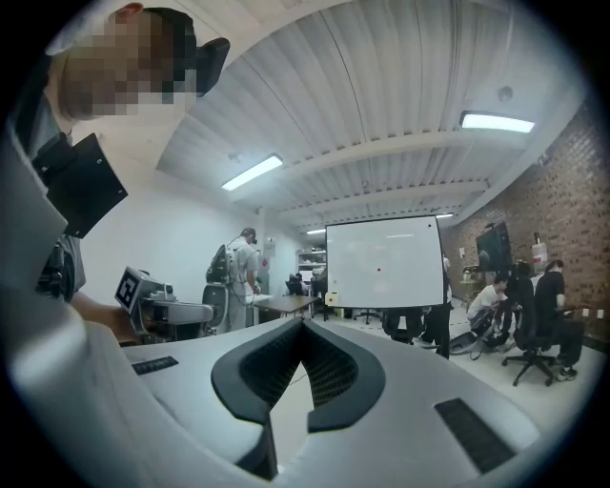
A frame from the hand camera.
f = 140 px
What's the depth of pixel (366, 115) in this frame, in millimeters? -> 1418
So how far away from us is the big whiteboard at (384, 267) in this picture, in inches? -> 52.9
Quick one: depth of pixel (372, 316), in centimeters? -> 335.0
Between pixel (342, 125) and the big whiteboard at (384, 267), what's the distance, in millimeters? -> 1876
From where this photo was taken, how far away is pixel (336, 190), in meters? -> 3.286
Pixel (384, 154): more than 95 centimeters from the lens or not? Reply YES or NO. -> YES
